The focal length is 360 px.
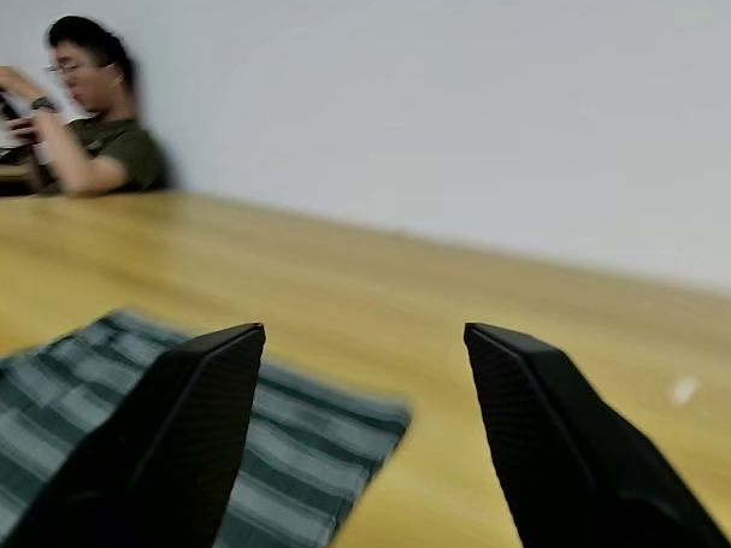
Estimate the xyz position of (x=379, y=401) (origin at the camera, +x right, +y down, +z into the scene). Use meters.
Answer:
(0.011, 0.097, 0.273)

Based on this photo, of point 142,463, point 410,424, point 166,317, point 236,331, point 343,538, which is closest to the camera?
point 142,463

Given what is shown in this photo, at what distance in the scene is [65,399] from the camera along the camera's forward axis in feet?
0.798

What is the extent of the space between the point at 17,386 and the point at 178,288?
20.3 centimetres

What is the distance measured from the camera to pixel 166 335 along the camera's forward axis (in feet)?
1.106

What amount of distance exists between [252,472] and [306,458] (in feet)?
0.104

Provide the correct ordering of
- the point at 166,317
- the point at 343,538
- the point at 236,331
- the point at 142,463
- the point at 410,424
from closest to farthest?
the point at 142,463, the point at 236,331, the point at 343,538, the point at 410,424, the point at 166,317

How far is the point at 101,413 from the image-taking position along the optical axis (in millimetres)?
235

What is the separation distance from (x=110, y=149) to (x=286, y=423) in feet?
3.326

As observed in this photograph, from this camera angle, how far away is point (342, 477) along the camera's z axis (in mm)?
206

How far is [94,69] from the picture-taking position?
38.10 inches

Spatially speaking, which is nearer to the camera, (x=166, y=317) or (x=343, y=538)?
(x=343, y=538)

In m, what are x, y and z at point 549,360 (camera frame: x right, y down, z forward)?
(0.036, 0.017, 0.070)

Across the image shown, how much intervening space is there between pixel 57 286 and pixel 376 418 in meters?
0.403

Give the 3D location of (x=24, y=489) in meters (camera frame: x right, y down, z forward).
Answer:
(-0.176, 0.111, 0.179)

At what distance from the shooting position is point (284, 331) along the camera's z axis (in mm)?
364

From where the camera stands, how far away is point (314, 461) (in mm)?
213

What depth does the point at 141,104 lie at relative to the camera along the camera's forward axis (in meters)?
1.034

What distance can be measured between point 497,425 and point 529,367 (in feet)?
0.068

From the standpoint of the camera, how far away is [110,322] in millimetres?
347

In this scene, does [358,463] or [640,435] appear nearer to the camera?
[640,435]

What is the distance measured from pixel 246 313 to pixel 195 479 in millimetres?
344

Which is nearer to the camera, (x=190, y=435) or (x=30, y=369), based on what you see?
(x=190, y=435)
